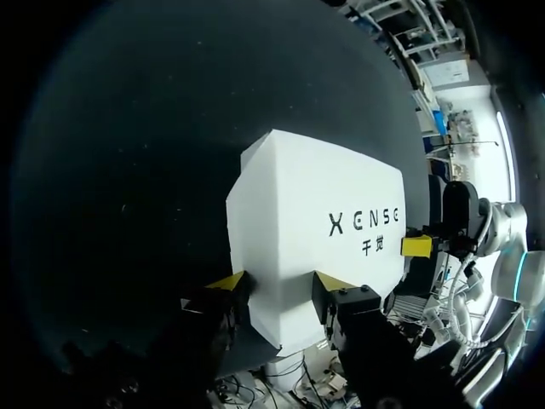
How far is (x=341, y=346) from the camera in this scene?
0.056m

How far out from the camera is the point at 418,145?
40.7 cm

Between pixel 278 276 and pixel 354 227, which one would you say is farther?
pixel 354 227

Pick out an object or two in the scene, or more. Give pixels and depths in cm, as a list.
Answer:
- box [324,214]: 11.7 cm

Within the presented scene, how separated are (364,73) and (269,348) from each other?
0.438m

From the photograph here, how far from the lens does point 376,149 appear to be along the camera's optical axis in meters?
0.232

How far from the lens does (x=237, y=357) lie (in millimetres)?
121

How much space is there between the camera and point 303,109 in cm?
15.5

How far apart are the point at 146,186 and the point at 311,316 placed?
145mm

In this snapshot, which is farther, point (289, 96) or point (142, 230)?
point (289, 96)

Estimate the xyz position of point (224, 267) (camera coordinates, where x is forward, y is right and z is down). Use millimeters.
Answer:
(119, -40, 41)

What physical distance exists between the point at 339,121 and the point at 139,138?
0.199 m

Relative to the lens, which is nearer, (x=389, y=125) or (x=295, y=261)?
(x=295, y=261)

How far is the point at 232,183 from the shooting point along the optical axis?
4.78 inches

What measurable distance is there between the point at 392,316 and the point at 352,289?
6.793 feet

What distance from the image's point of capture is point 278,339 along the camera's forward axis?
10.4 centimetres

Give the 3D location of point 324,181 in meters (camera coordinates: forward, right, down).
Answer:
(0.117, 0.029, -0.020)

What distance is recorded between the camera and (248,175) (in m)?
0.109
